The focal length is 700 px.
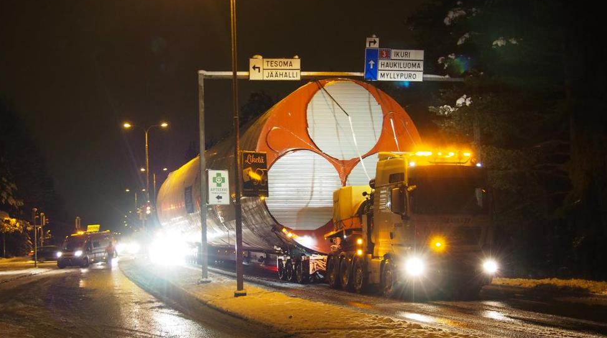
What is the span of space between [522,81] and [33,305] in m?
16.4

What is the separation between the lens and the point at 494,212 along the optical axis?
15465 millimetres

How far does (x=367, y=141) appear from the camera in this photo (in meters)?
19.6

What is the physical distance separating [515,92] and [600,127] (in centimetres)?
328

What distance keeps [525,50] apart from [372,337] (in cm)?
1576

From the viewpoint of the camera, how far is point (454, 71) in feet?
89.5

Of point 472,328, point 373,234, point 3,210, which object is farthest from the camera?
point 3,210

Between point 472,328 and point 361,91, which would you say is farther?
point 361,91

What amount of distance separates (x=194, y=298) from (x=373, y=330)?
8079 mm

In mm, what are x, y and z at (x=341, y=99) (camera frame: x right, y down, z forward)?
(1075, -1968, 19545)

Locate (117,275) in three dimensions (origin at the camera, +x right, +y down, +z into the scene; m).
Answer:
(-7.67, 4.41, 28.73)

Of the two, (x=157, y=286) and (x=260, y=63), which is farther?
(x=157, y=286)

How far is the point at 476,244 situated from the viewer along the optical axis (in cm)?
1526

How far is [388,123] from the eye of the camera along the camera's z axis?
65.1ft

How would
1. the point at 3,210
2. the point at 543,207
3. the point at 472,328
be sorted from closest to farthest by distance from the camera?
the point at 472,328 < the point at 543,207 < the point at 3,210

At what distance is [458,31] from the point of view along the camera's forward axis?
2948 cm

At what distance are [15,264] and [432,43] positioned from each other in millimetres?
35252

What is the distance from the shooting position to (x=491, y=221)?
15411 millimetres

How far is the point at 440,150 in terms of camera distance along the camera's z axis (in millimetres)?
16091

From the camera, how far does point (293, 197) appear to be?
19.2 metres

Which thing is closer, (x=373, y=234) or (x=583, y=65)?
(x=373, y=234)

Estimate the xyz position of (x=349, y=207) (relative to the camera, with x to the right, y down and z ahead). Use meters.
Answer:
(1.22, 1.02, 18.48)

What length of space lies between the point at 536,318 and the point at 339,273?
320 inches
